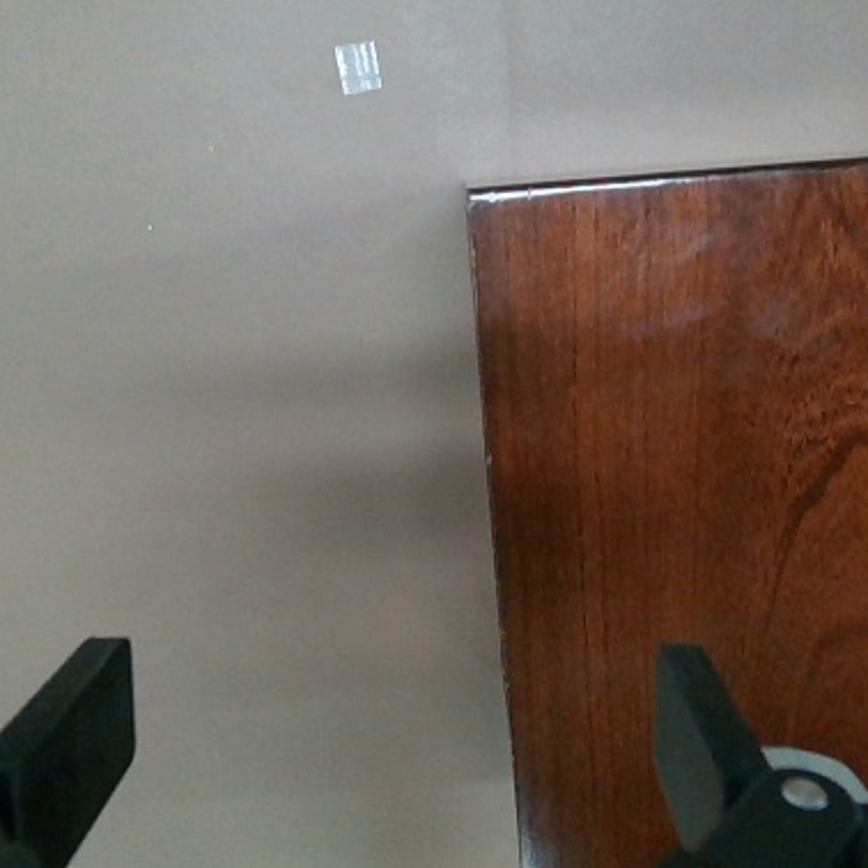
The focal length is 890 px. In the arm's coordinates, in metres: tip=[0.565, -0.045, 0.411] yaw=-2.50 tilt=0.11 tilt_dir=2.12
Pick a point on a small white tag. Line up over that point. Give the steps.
Small white tag: pixel (361, 76)
Going straight down, the gripper lands at: (443, 297)
Offset right in the image ≈ -0.047 m
Offset up in the image ≈ 0.139 m
Image right, in the arm's axes = (cos(yaw), sin(yaw)) = (cos(-2.50), sin(-2.50)) = (-0.801, -0.598)
Image up, in the arm's axes = (-sin(yaw), cos(yaw)) = (0.598, -0.801)
Move = offset right × image right + offset up × image up = -0.047 × (-0.801, -0.598) + 0.139 × (0.598, -0.801) = (0.121, -0.083) m
Goal = tip + move = (0.565, -0.045) + (0.121, -0.083) = (0.686, -0.128) m
Distance to move = √(0.121² + (-0.083)²) = 0.147 m
Lined up already (within 0.02 m)? 0.147 ≥ 0.02, so no
